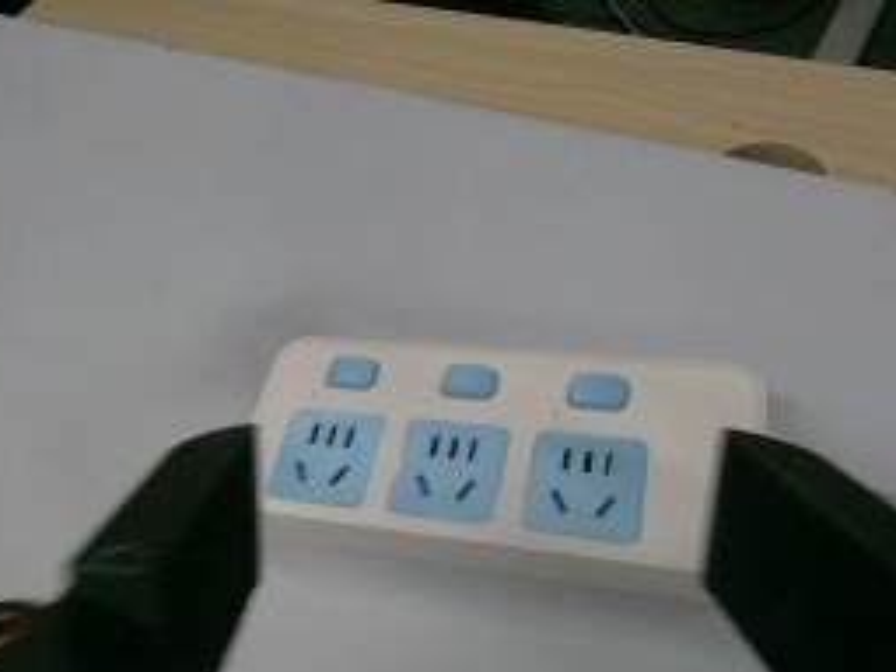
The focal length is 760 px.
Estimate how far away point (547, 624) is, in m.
0.234
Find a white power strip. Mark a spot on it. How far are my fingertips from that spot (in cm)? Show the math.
Where the fingertips would meet: at (468, 464), depth ≈ 11.2 cm
White power strip: at (474, 456), depth ≈ 23.8 cm
Forward = object depth - fingertip depth = 23.8 - 11.2 = 12.6 cm
Right of the fingertips ≈ 1.2 cm
Down from the fingertips ≈ 0.5 cm
Total distance = sqrt(forward^2 + right^2 + down^2) = sqrt(12.6^2 + 1.2^2 + 0.5^2) = 12.7 cm
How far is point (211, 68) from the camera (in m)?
0.436
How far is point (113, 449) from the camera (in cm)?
31.0
